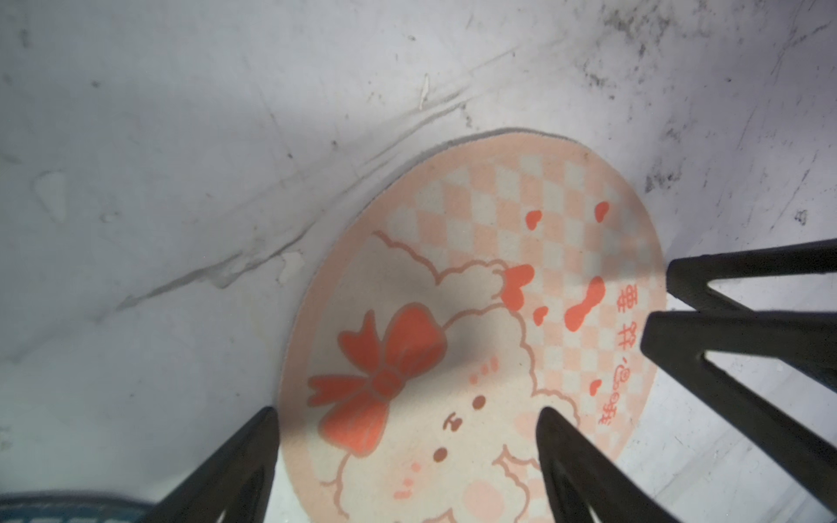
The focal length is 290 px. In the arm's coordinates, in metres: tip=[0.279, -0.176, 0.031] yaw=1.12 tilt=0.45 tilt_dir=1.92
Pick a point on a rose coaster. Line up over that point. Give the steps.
Rose coaster: pixel (486, 289)
Where the gripper would land: (401, 398)
Gap right in the image ≈ 0.034 m
Gap up in the image ≈ 0.036 m
Image right, in the arm's axes = (cos(yaw), sin(yaw)) = (cos(1.12), sin(1.12)) = (0.436, 0.900)
Image up, in the arm's axes = (-sin(yaw), cos(yaw)) = (-0.900, 0.436)
Move = gap right × image right + gap up × image up = 0.034 × (0.436, 0.900) + 0.036 × (-0.900, 0.436) = (-0.018, 0.046) m
Target = tip + move = (0.279, -0.176) + (-0.018, 0.046) = (0.261, -0.130) m
Length of the move = √((-0.018)² + 0.046²) = 0.049 m
Lined up already (within 0.02 m)? 0.049 ≥ 0.02, so no
